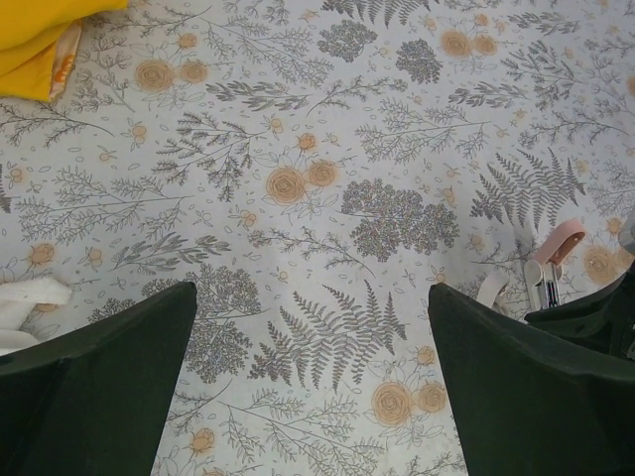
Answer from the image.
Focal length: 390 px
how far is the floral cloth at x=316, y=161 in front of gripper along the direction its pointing 0.248 m
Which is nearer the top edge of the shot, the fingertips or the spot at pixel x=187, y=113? the spot at pixel x=187, y=113
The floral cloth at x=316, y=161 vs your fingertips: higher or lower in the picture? higher
